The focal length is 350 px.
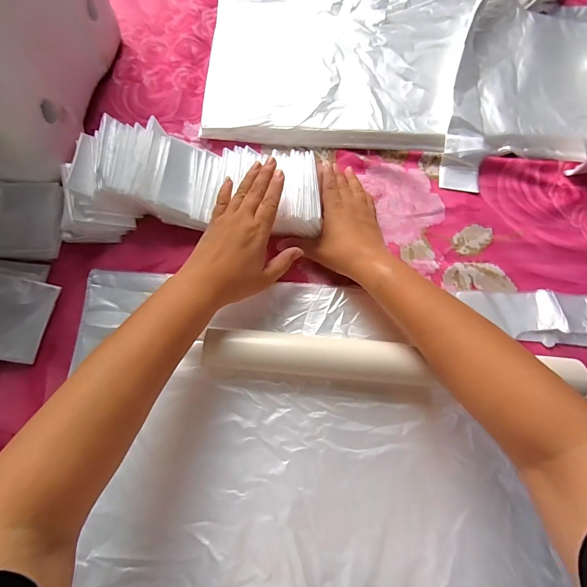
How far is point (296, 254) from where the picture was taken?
1.180 ft

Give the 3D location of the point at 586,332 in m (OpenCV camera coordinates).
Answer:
(0.306, 0.040, 0.383)

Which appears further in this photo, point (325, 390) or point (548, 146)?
point (548, 146)

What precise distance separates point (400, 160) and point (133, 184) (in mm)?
327

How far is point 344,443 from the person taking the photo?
0.35 m

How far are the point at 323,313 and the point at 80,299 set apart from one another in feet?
0.88

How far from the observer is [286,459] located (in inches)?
13.60

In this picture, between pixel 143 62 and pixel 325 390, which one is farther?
pixel 143 62

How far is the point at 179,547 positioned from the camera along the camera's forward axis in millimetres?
322

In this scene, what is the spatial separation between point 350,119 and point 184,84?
23.6 cm

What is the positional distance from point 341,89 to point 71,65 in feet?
1.10

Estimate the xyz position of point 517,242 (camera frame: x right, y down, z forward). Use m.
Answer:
(0.261, -0.061, 0.418)

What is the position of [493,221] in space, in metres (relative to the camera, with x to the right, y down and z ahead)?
(0.242, -0.089, 0.430)

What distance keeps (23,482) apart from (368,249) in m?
0.31

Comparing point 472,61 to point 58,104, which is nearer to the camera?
point 58,104

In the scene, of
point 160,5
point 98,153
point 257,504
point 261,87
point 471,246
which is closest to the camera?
point 257,504

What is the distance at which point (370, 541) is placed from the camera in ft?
1.08

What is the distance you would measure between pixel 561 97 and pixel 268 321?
1.588 ft

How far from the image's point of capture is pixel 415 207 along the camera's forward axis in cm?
43.2

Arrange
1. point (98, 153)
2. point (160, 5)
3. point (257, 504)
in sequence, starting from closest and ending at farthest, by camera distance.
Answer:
point (257, 504)
point (98, 153)
point (160, 5)

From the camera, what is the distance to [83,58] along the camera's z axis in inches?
16.42

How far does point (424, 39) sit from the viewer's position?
0.49 meters

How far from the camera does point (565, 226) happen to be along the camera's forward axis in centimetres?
42.6
